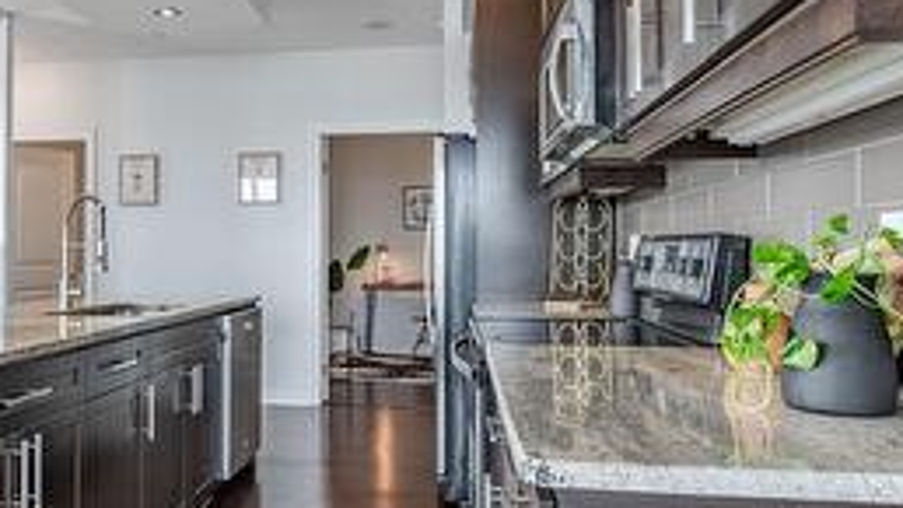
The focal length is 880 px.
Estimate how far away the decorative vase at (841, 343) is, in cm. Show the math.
Opposite edges: (818, 280), (818, 414)
Physical span ≈ 18.4 cm
Span in the image = 414 - 280 = 134 px
Distance from the camera = focal length * physical span / span in the image = 880 * 18.4 / 134 = 120.8 cm
